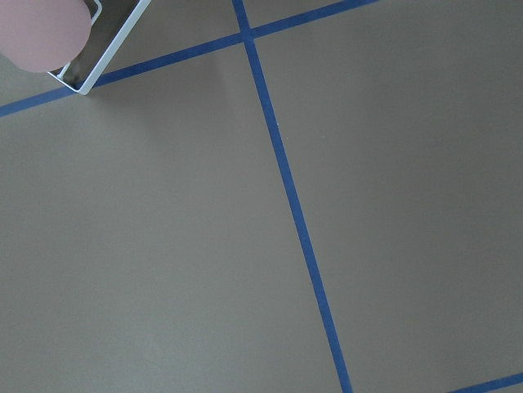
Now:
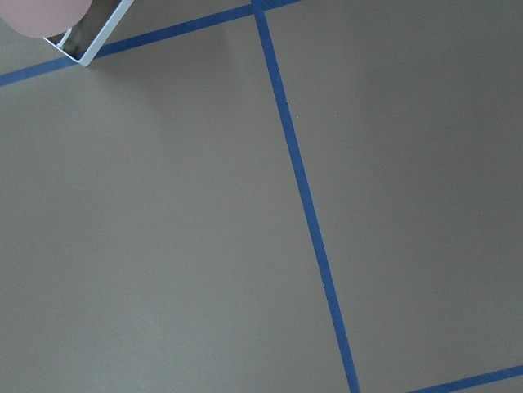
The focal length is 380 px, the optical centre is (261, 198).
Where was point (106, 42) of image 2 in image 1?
[104, 72]
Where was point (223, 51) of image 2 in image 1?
[215, 77]
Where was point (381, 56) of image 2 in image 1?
[366, 78]
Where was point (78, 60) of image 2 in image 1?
[77, 89]
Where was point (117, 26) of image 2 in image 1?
[114, 57]
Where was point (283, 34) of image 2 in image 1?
[272, 60]
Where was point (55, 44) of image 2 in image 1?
[56, 75]
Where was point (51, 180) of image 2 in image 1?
[53, 204]
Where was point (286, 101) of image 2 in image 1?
[276, 123]
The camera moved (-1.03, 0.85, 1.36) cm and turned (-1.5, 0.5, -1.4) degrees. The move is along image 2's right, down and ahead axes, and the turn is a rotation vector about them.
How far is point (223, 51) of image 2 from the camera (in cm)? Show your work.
In image 1: (215, 77)
Lens distortion: small
With the camera's turn undone = (215, 77) rotated by (1.5, -0.5, 1.4) degrees = (214, 65)
Disparity in y = 65 - 51 = 14 px
Pixels from centre = 65 - 198 = -133 px
Depth = (focal length * move down - pixels from centre * move ahead) / disparity = (380 * 0.85 - (-133) * 1.36) / 14 = (323 - (-180.88)) / 14 = 503.88 / 14 = 36.0 cm
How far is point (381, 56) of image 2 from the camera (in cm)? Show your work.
In image 1: (366, 78)
Lens distortion: small
With the camera's turn undone = (366, 78) rotated by (1.5, -0.5, 1.4) degrees = (366, 70)
Disparity in x = 366 - 381 = -15 px
Pixels from centre = 366 - 261 = 105 px
Depth = (focal length * move right - pixels from centre * move ahead) / disparity = (380 * (-1.03) - 105 * 1.36) / (-15) = (-391.4 - 142.8) / (-15) = -534.2 / (-15) = 35.6 cm
